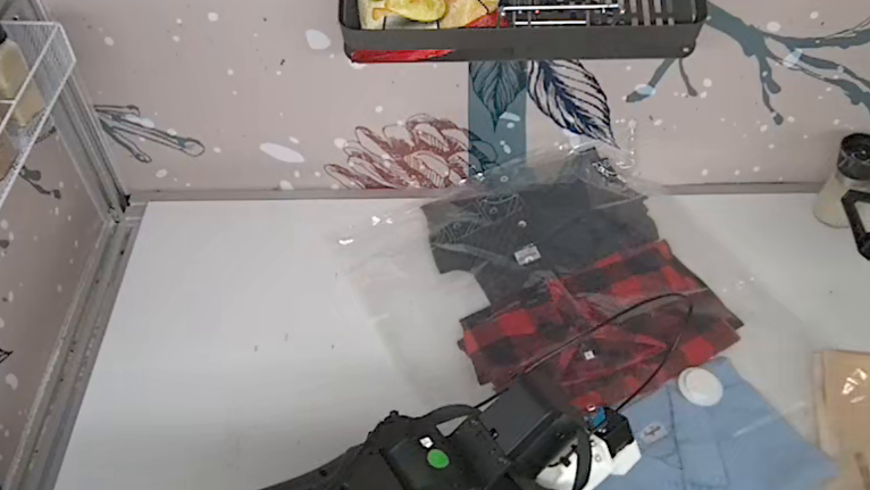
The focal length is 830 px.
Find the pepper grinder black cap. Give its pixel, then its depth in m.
(860, 157), 1.116 m
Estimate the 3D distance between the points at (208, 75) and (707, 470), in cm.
81.6
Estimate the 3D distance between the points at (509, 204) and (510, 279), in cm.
11.9
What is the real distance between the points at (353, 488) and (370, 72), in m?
0.74
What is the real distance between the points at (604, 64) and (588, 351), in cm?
40.2
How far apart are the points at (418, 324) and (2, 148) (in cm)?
51.5
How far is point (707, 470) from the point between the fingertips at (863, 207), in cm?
33.0
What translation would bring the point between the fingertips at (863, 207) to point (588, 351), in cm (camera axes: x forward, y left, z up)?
17.9, 25.5, -16.8
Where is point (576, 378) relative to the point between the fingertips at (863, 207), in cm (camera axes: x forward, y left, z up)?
13.0, 27.7, -19.3
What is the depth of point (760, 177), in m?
1.28
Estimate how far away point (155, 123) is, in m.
1.20
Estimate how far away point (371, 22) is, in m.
0.90
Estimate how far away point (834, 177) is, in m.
1.15
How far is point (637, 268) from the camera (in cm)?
110.5
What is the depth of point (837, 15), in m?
1.09
